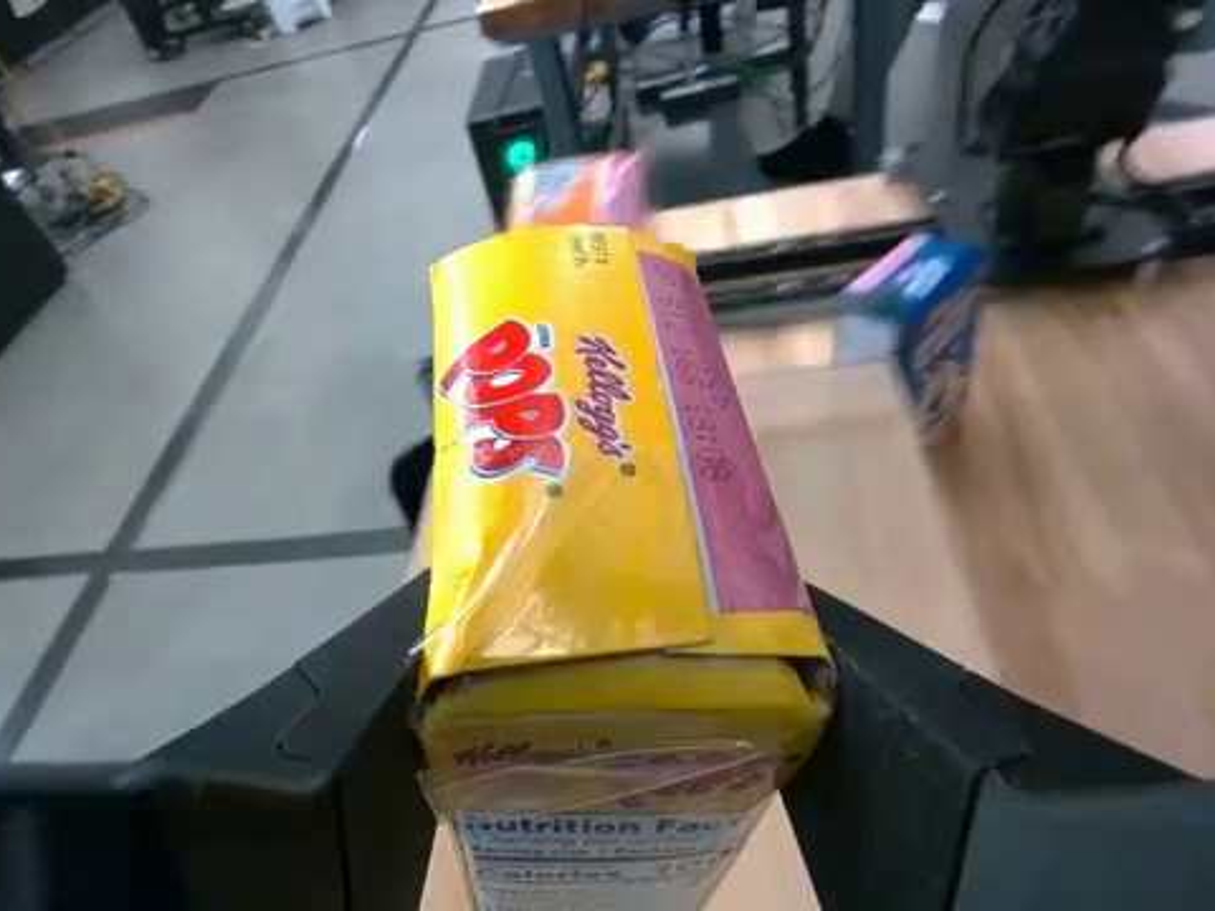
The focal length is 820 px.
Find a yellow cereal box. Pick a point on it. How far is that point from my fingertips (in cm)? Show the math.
Where the fingertips would meet: at (615, 605), depth ≈ 11.0 cm
Yellow cereal box: at (621, 712), depth ≈ 7.6 cm
Ahead = object depth − fingertip depth = 7.6 − 11.0 = -3.4 cm
Right of the fingertips ≈ -0.2 cm
Down from the fingertips ≈ 0.4 cm
Distance = √(ahead² + right² + down²) = √((-3.4)² + (-0.2)² + 0.4²) = 3.4 cm
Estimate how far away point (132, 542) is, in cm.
200.7
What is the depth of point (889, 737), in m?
0.070
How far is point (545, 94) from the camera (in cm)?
157.0
